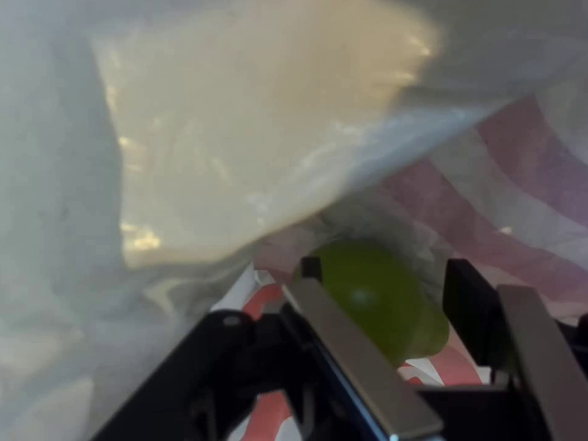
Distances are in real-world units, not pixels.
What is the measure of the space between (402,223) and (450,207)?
23 millimetres

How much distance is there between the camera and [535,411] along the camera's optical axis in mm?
84

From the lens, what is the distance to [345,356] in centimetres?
9.2

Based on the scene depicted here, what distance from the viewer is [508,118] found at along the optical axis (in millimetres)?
160

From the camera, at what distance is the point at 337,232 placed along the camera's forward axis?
220 millimetres

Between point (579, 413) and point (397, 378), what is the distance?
0.030 metres

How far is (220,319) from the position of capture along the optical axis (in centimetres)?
11.2

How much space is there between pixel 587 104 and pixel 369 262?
0.098 metres

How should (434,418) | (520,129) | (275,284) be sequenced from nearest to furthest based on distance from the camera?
(434,418) → (520,129) → (275,284)

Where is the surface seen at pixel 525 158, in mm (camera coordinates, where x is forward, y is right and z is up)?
(167, 87, 23)

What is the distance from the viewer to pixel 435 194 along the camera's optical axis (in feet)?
0.622

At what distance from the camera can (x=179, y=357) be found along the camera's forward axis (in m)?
0.097

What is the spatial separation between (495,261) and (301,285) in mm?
115

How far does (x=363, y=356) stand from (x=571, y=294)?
15.7 cm

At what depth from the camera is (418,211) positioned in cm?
19.8

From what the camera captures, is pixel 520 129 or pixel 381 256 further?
pixel 381 256

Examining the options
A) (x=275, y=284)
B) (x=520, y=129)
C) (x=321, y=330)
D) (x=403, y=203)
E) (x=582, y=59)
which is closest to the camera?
(x=321, y=330)

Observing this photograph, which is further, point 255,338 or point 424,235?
point 424,235

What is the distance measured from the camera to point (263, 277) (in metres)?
0.255

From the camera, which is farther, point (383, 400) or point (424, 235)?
point (424, 235)

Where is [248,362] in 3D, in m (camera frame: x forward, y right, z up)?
(0.109, -0.011, -0.034)

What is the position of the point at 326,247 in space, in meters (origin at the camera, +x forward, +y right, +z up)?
(0.208, 0.015, -0.013)

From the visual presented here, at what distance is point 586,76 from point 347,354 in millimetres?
121
